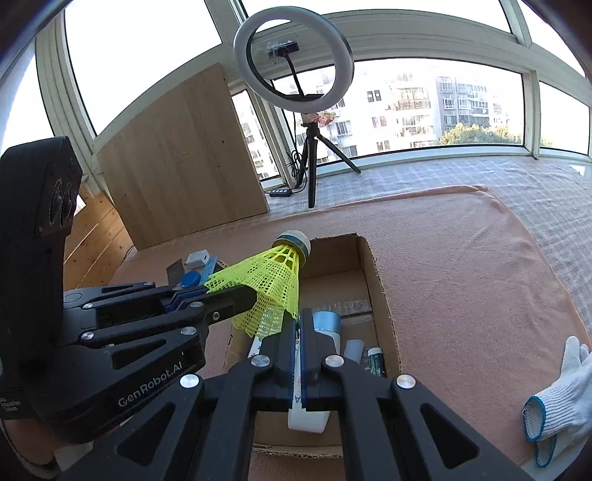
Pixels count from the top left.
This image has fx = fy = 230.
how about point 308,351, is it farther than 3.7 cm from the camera Yep.
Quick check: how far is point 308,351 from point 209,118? 55.8 cm.
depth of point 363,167 58.7 cm.
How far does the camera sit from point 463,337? 20.6 cm.
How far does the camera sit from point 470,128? 47.8 cm.
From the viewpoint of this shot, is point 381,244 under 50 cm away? Yep.
